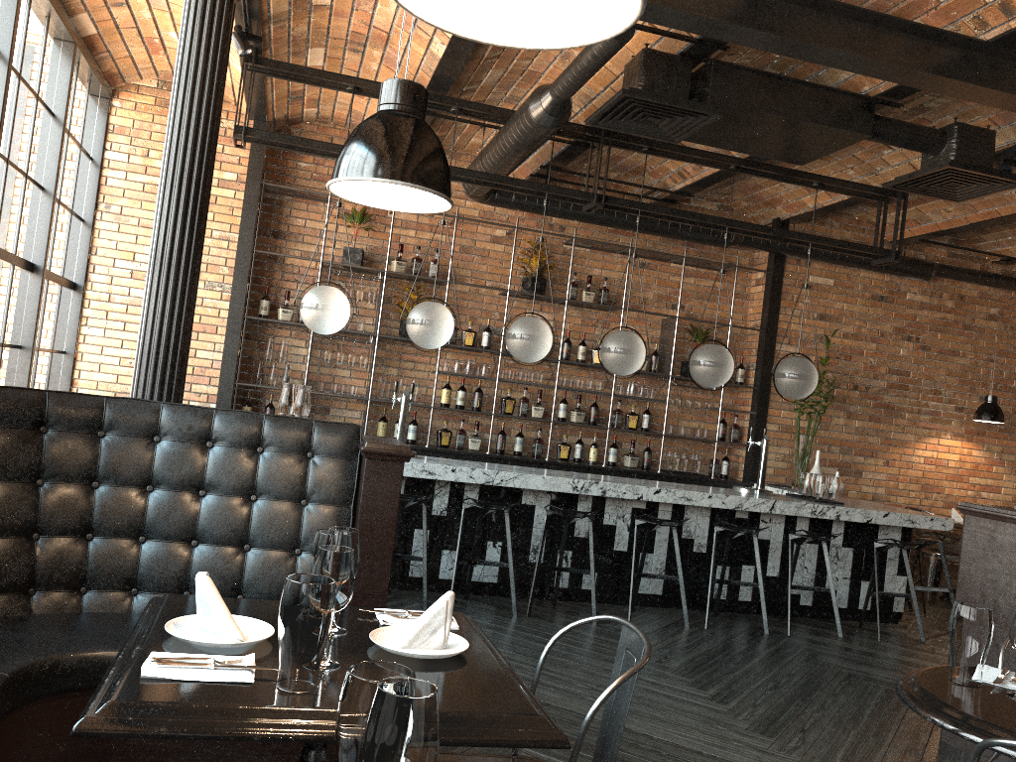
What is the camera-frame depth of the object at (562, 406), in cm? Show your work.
Edges: (565, 390), (563, 421)
Physical size across the view: about 29.7 cm
Size in the image = sqrt((565 - 563)^2 + (421 - 390)^2) = 31 px
Focal length: about 880 px
Depth = focal length * physical size / size in the image = 880 * 29.7 / 31 = 843.1 cm
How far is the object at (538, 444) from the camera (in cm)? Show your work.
Edges: (540, 429), (536, 459)
Physical size across the view: about 27.9 cm
Size in the image = sqrt((540 - 536)^2 + (459 - 429)^2) = 30 px
Depth = focal length * physical size / size in the image = 880 * 27.9 / 30 = 818.4 cm
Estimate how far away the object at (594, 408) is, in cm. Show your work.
Edges: (597, 395), (593, 425)
Physical size across the view: about 29.5 cm
Size in the image = sqrt((597 - 593)^2 + (425 - 395)^2) = 30 px
Depth = focal length * physical size / size in the image = 880 * 29.5 / 30 = 865.3 cm
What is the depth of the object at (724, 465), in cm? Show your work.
Edges: (725, 454), (724, 479)
Physical size across the view: about 25.4 cm
Size in the image = sqrt((725 - 724)^2 + (479 - 454)^2) = 25 px
Depth = focal length * physical size / size in the image = 880 * 25.4 / 25 = 894.1 cm
